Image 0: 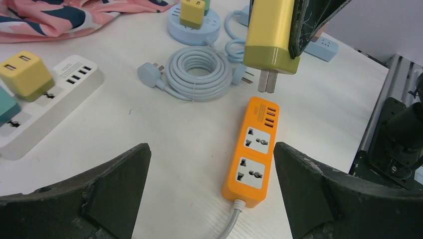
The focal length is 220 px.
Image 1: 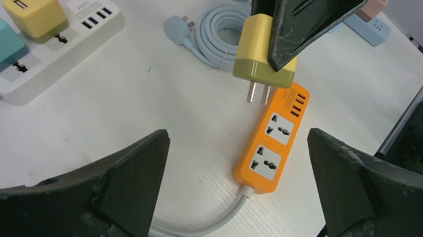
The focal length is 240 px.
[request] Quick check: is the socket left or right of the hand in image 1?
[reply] left
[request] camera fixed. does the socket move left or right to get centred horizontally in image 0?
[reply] right
